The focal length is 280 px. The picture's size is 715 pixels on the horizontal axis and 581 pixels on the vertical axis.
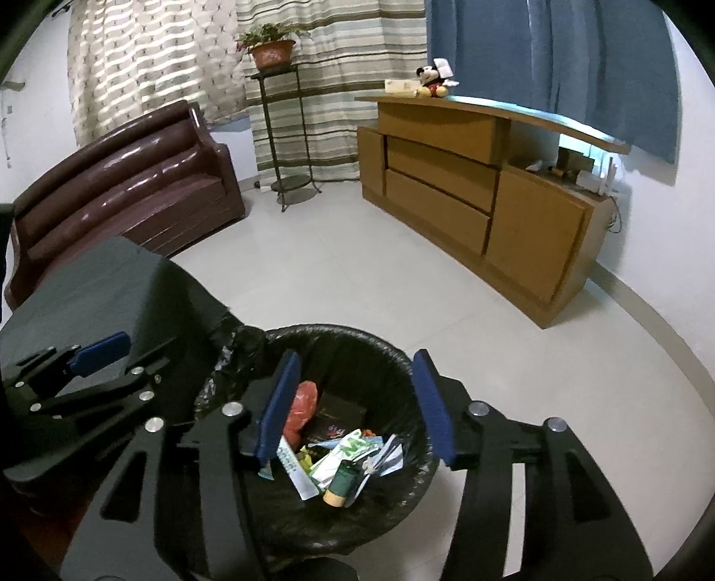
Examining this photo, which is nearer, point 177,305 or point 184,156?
point 177,305

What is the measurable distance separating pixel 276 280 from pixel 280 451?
0.98m

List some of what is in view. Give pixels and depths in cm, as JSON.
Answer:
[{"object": "pale floor", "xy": [402, 277], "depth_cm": 109.3}, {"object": "bin", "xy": [402, 483], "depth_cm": 18.0}]

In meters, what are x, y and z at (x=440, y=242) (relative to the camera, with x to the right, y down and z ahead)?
(0.365, -0.215, 1.173)

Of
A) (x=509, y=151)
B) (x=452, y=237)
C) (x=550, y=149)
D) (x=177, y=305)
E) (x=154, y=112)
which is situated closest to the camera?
(x=177, y=305)

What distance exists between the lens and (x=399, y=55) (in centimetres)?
121.0

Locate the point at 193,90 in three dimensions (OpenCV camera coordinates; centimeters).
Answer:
(-120.9, -147.4, 136.4)

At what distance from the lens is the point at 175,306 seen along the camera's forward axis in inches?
10.36

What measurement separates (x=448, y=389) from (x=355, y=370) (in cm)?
21.8

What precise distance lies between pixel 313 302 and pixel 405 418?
2.687 ft

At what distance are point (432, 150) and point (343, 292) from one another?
65.4 cm

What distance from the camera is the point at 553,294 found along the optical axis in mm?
716

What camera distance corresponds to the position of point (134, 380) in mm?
105

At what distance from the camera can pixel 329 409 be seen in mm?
285

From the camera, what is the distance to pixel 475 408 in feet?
0.24

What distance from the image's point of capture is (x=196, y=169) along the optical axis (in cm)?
155.6

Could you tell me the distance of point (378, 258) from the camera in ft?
3.94

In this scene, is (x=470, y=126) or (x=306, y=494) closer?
(x=306, y=494)
